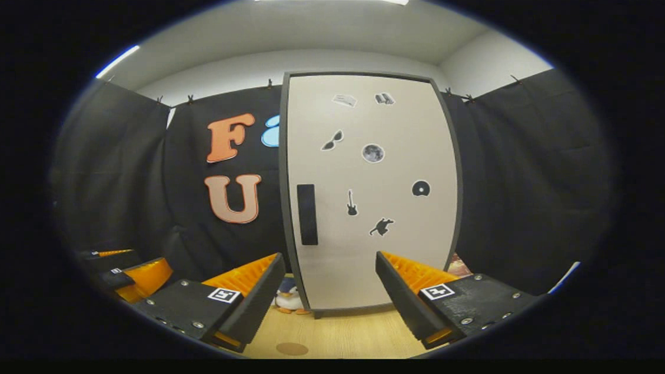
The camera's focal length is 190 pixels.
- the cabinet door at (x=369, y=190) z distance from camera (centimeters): 36.4
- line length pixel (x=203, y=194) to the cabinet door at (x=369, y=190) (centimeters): 93.8
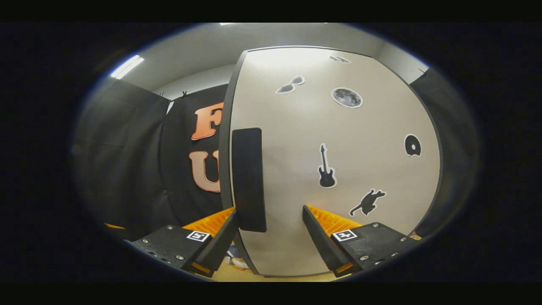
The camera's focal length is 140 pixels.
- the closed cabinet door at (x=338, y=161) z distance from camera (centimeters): 14.8
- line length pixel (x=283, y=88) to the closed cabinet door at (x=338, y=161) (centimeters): 13.7
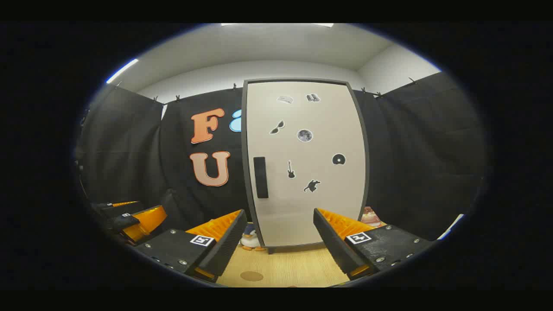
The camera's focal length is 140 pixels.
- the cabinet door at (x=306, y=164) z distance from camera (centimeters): 39.3
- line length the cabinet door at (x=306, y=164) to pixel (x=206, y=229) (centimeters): 33.8
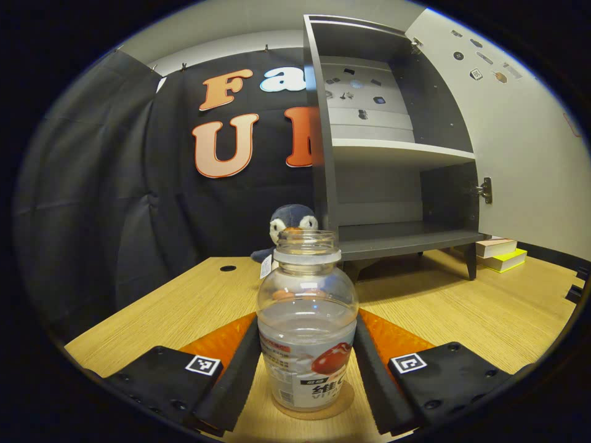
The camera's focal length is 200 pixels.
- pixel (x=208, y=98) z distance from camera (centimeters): 72.8
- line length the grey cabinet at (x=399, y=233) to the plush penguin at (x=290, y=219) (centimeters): 25.9
